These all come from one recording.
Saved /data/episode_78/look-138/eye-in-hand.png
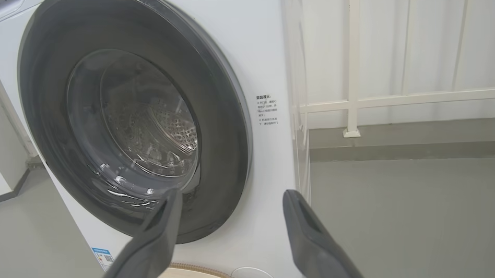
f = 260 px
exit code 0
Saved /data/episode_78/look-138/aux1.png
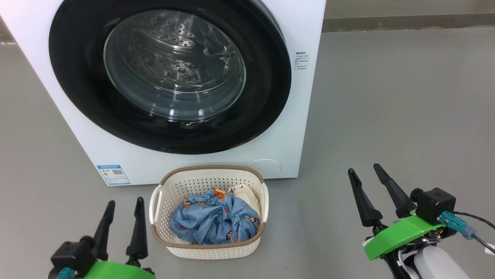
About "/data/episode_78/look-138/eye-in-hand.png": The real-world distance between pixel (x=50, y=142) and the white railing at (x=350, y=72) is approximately 1169 mm.
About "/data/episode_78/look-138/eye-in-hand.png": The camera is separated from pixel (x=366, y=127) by 1394 mm.
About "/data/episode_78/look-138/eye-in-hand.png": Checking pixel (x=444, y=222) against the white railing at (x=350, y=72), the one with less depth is pixel (x=444, y=222).
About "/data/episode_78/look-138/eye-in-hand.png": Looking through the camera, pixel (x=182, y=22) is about 349 mm away.
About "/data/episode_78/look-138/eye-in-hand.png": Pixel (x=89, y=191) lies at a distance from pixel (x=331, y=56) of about 1144 mm.
